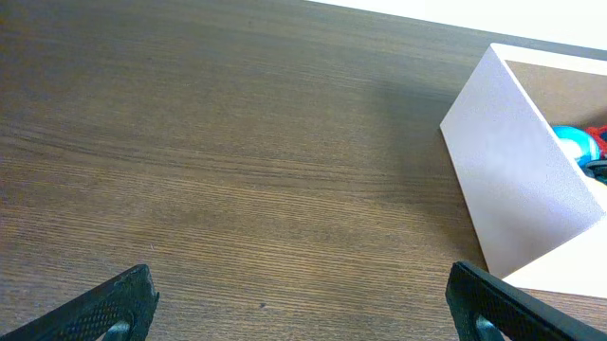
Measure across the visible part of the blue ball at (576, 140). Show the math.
Actual size: about 3.5 cm
Edge pixels: (571, 127), (586, 162)
Size in pixels = sqrt((586 - 571)^2 + (162 - 127)^2) = 38 px
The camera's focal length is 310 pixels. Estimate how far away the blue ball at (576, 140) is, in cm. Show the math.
Depth = focal length * actual size / size in pixels = 310 * 3.5 / 38 = 28.6 cm
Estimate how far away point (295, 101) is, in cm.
35.4
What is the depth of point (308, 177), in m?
0.285
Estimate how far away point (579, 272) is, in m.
0.212
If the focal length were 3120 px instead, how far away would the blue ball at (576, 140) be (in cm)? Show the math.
Depth = focal length * actual size / size in pixels = 3120 * 3.5 / 38 = 287.4 cm
